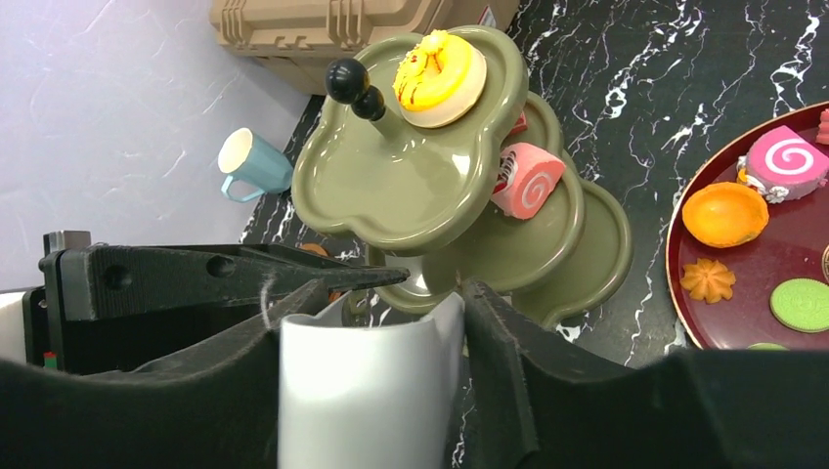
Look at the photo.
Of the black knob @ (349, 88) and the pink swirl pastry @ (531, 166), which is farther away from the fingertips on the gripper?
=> pink swirl pastry
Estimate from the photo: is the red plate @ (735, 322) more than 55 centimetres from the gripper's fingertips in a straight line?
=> No.
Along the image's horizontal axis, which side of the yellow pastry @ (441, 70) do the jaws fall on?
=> left
